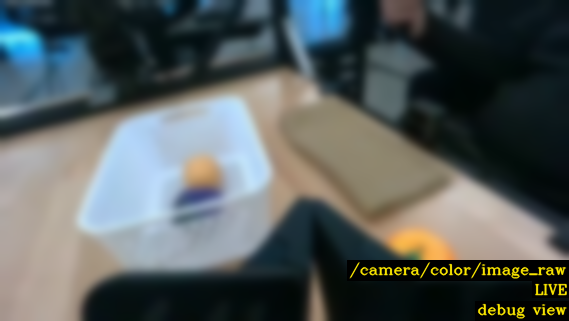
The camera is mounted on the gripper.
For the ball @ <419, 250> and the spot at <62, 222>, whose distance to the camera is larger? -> The spot at <62, 222>
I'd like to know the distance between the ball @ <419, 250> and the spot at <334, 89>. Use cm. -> ~39.7 centimeters
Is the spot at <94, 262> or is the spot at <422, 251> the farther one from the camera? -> The spot at <94, 262>
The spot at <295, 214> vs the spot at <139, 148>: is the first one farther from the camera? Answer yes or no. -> No
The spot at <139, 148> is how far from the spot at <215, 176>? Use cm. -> ~10.6 centimeters
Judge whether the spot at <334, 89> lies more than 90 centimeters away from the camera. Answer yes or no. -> No
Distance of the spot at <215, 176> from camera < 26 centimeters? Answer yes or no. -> No
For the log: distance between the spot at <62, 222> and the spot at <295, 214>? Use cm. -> ~37.6 centimeters
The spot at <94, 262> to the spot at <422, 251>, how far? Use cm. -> ~30.8 centimeters
